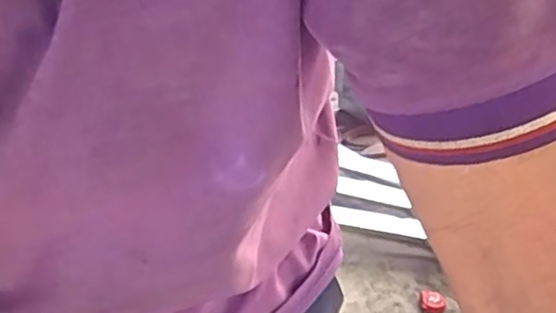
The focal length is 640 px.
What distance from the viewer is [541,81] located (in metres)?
0.187

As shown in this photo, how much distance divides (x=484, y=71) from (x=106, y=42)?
0.122 meters

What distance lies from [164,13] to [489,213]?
127 mm

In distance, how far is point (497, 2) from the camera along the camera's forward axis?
0.182m

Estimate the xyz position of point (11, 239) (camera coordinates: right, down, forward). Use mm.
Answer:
(-134, 42, 323)

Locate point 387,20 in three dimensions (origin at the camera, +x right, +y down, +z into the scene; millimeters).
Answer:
(33, -40, 191)

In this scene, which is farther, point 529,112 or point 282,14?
point 282,14

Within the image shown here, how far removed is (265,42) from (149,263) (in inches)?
5.91

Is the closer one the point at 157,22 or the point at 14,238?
the point at 157,22

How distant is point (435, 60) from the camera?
0.623 feet

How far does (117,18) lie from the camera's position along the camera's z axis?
0.690ft

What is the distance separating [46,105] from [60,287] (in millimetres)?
168

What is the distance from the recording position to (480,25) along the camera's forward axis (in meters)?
0.184

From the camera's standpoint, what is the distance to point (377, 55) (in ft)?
0.651

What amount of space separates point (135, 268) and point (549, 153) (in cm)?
21.7

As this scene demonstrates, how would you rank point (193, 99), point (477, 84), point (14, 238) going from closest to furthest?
point (477, 84) < point (193, 99) < point (14, 238)

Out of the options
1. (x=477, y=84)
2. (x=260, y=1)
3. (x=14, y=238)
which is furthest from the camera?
(x=14, y=238)

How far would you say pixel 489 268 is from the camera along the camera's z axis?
226 mm

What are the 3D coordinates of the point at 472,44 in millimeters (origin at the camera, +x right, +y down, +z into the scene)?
(57, -32, 186)

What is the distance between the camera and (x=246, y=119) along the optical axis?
255 millimetres

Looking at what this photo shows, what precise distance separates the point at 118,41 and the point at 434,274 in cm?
179.7

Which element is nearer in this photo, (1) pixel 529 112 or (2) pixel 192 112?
(1) pixel 529 112

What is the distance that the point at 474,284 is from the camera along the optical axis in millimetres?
239
